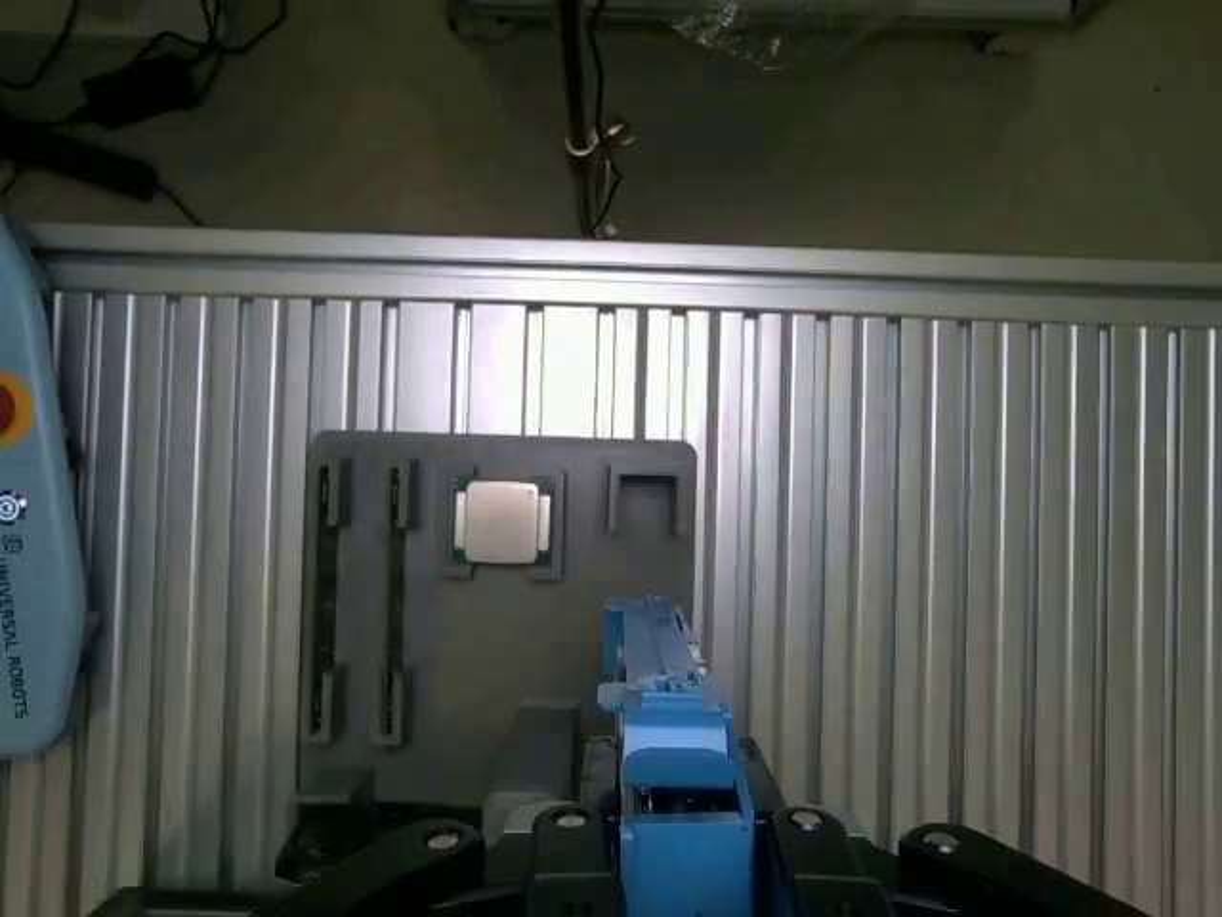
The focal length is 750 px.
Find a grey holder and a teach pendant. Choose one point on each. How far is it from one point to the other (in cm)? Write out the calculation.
Grey holder: at (501, 612), depth ≈ 39.6 cm
Teach pendant: at (29, 554), depth ≈ 36.5 cm
Gap across the image ≈ 23.0 cm
Depth gap = 39.6 − 36.5 = 3.1 cm
Straight-line distance = √(gap across the image² + depth gap²) = √(23.0² + 3.1²) = 23.2 cm
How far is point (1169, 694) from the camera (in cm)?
41.3
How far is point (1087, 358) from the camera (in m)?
0.421
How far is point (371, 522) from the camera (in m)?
0.396
